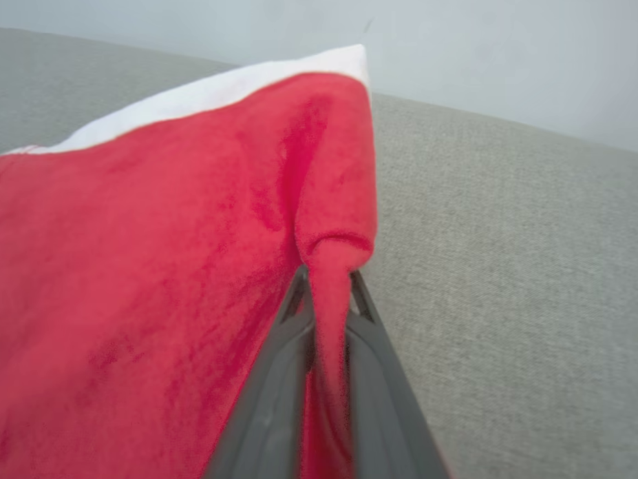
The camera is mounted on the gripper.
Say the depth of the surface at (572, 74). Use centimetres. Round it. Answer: roughly 35 centimetres
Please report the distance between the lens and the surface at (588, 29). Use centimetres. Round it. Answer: roughly 32 centimetres
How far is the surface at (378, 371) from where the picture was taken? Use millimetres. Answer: roughly 66 millimetres
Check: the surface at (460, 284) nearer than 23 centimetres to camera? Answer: yes
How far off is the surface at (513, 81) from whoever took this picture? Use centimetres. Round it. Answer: roughly 38 centimetres
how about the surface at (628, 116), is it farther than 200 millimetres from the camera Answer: yes
